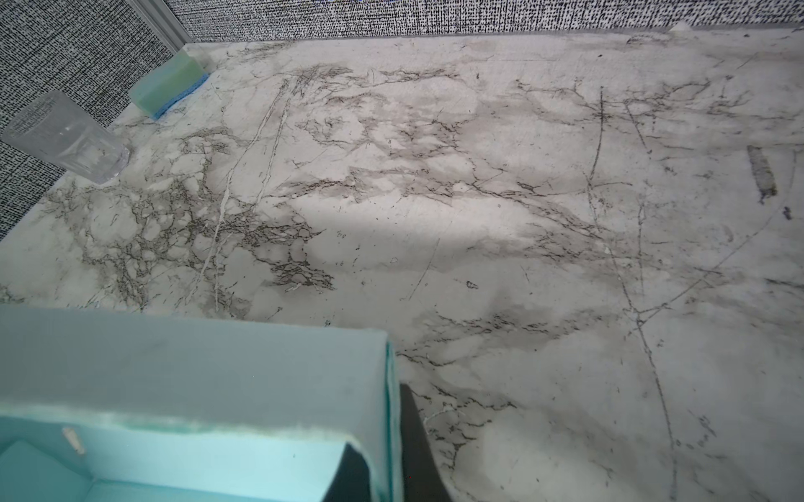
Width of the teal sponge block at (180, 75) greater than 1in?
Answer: Yes.
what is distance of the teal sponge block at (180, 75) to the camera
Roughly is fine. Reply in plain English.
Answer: Judging by eye, the teal sponge block at (180, 75) is 17in from the camera.
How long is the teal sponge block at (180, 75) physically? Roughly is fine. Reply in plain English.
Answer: A ruler laid along the teal sponge block at (180, 75) would read about 4in.
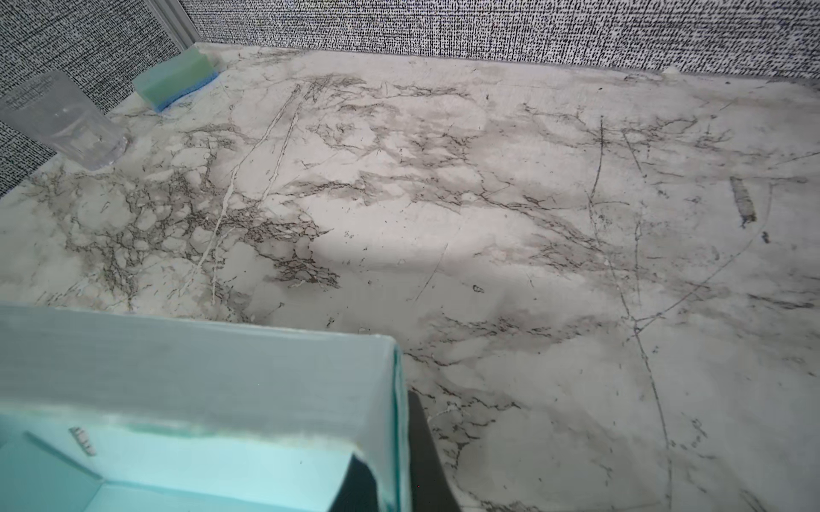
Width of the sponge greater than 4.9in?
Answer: No.
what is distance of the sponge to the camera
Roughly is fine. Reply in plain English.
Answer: Judging by eye, the sponge is 17in from the camera.
